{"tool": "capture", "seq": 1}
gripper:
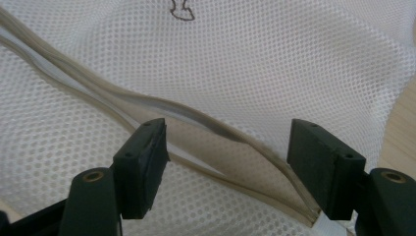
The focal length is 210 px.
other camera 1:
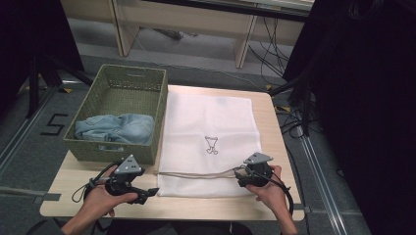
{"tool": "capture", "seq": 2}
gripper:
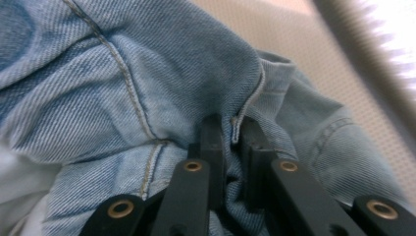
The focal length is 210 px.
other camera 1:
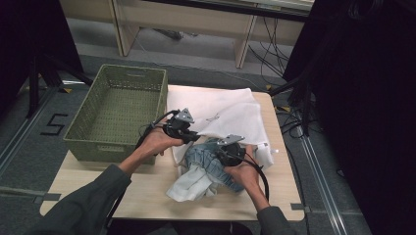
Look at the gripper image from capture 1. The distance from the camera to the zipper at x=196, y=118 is 13.7 cm.
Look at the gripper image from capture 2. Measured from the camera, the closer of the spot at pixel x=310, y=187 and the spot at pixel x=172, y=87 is the spot at pixel x=310, y=187.
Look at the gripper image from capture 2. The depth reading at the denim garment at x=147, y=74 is 8.5 cm.
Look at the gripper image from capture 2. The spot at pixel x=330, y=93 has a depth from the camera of 20.0 cm.
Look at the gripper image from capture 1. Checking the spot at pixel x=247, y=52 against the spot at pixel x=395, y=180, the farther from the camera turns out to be the spot at pixel x=247, y=52.
